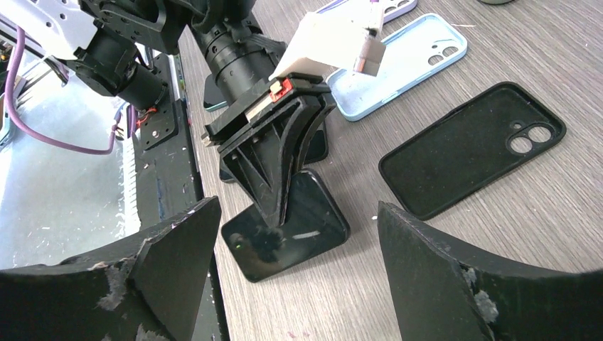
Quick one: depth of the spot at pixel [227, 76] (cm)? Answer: 24.7cm.
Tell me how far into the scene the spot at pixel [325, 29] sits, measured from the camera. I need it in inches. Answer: 7.7in.
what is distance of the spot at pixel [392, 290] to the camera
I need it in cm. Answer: 12.4cm.
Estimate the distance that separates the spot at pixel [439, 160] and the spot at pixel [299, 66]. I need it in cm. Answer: 17.1cm.
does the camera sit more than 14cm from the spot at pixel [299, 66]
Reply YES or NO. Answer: YES.
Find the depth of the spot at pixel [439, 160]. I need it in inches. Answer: 11.7in.
